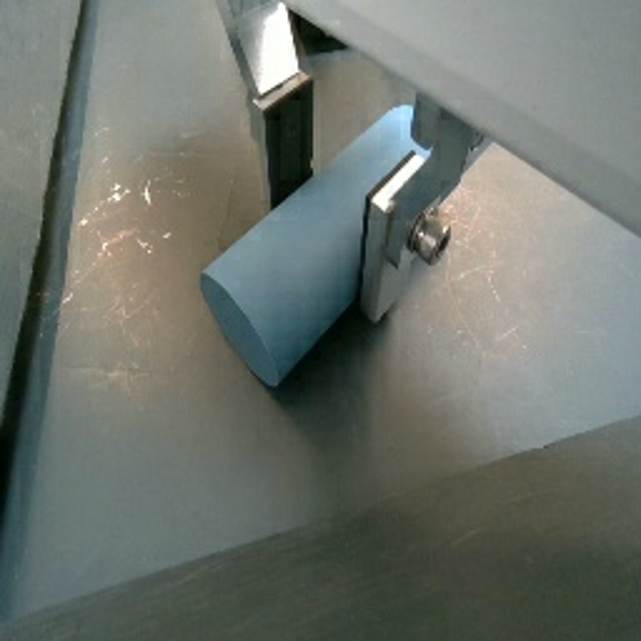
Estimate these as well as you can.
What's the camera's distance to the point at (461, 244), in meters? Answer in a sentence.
The point at (461, 244) appears at a camera distance of 0.163 meters.
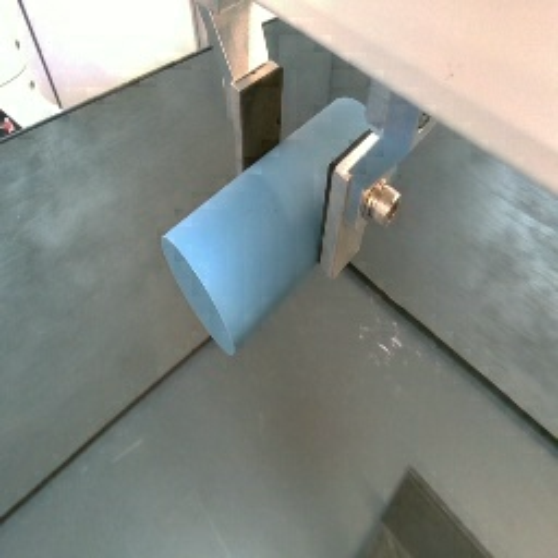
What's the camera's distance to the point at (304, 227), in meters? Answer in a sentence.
The point at (304, 227) appears at a camera distance of 0.127 meters.
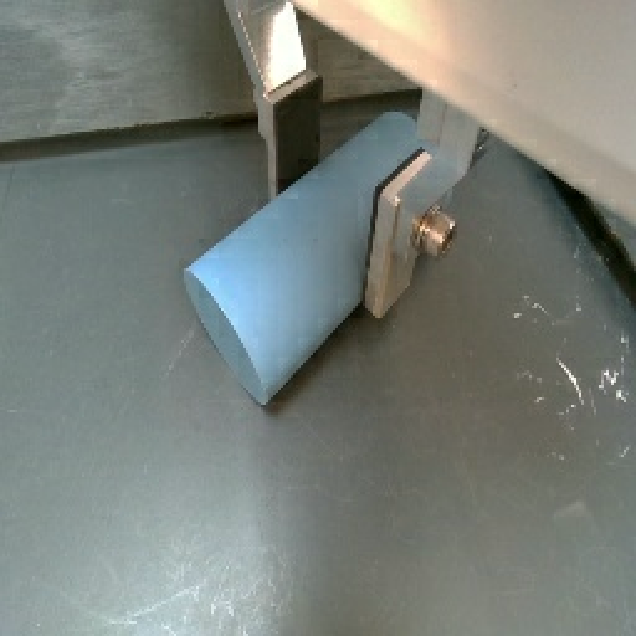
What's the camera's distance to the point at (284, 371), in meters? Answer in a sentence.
The point at (284, 371) appears at a camera distance of 0.120 meters.
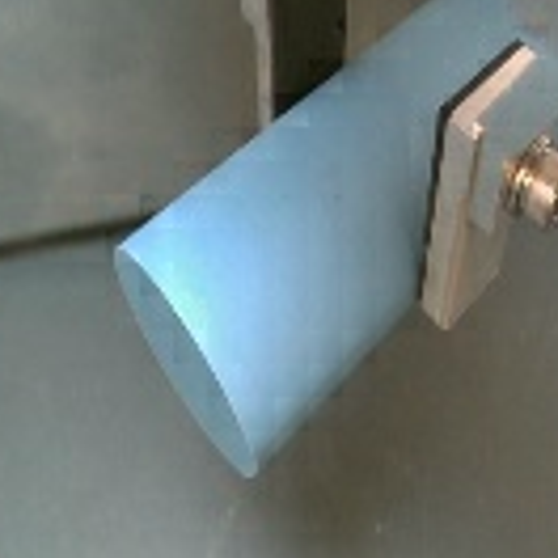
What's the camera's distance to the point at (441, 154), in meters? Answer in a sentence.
The point at (441, 154) appears at a camera distance of 0.114 meters.
